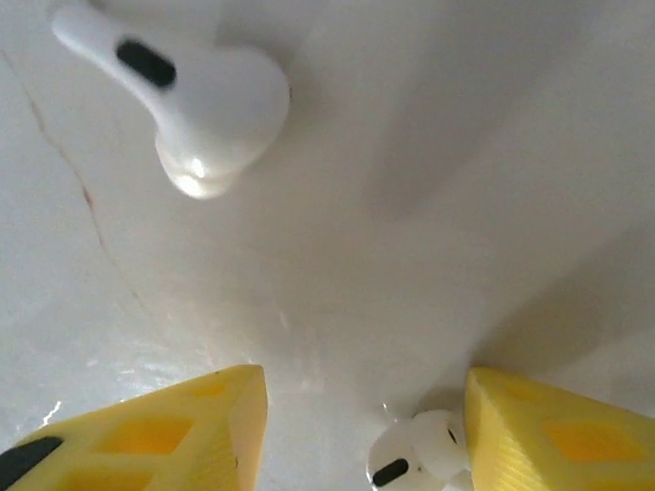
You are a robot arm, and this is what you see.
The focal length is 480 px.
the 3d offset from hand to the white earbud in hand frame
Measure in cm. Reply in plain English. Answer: The end effector reaches the white earbud with its fingertips after moving 1.0 cm to the right, 1.2 cm down and 0.9 cm back.
